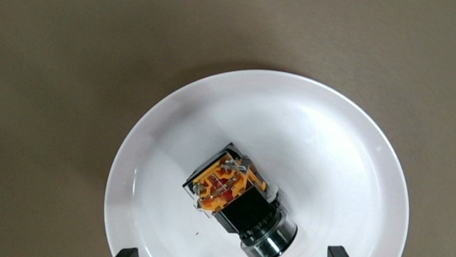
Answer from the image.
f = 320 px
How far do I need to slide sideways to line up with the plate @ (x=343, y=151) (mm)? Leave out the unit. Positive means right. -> +66
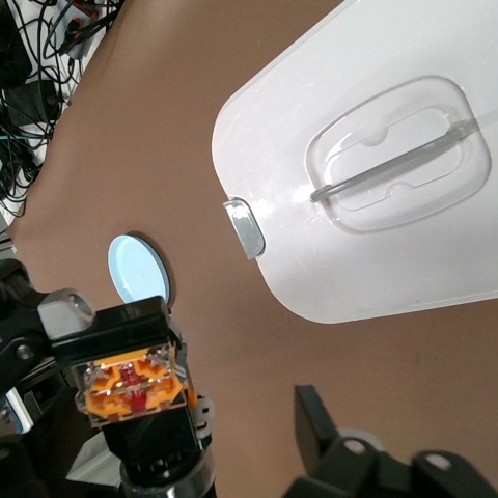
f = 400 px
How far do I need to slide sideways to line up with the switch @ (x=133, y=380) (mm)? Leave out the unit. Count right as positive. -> -12
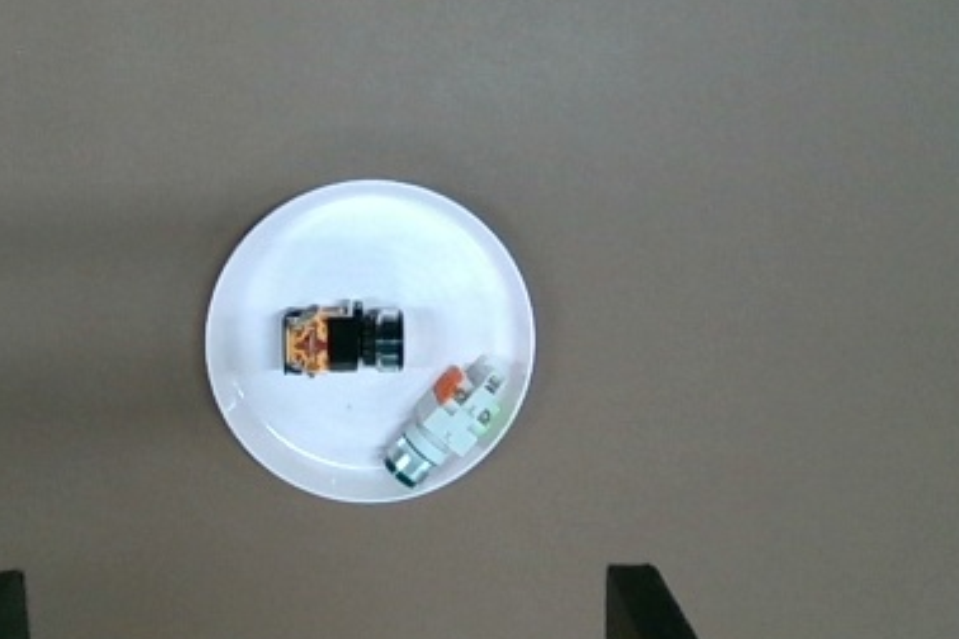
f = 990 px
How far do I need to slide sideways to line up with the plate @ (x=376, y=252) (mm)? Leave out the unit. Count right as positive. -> +12
